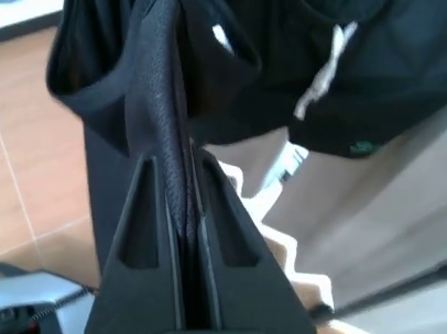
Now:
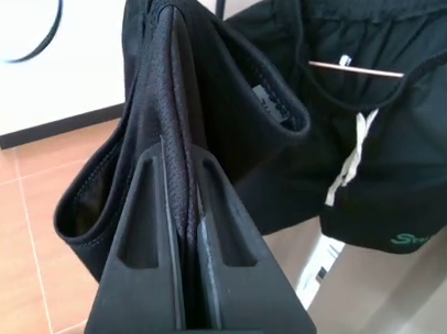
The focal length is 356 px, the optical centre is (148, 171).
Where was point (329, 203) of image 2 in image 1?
[299, 115]
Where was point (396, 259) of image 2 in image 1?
[353, 164]
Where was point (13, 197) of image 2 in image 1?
out of view
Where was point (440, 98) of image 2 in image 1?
[419, 10]
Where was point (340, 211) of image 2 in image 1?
[309, 124]
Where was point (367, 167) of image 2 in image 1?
[339, 80]
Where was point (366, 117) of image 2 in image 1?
[343, 30]
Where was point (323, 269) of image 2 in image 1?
[286, 172]
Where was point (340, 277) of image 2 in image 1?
[303, 179]
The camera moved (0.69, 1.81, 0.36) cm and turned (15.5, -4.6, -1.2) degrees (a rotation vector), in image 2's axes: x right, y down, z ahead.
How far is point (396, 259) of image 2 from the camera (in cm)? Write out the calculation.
Match in image 1: (353, 164)
Lens distortion: too large to triangulate
Depth ≈ 75.4 cm
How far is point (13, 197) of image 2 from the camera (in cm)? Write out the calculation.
Match in image 1: out of view, so can't triangulate
Depth ≈ 157.4 cm
